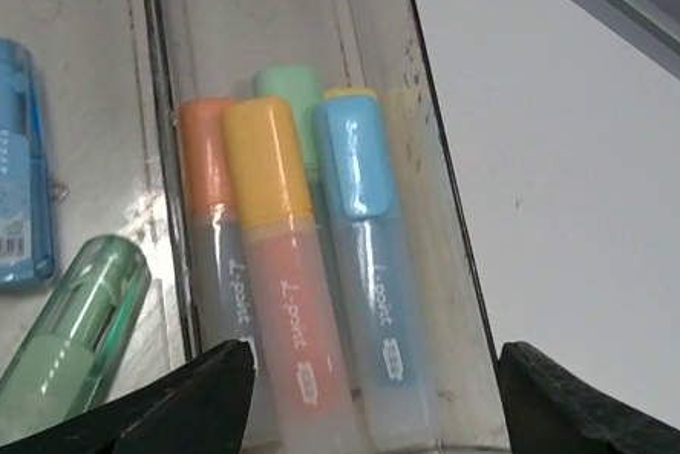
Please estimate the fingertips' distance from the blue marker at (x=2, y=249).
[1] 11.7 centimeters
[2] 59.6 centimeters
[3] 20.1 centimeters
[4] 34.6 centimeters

1

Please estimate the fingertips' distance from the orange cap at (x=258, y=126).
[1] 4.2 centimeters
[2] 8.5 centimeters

2

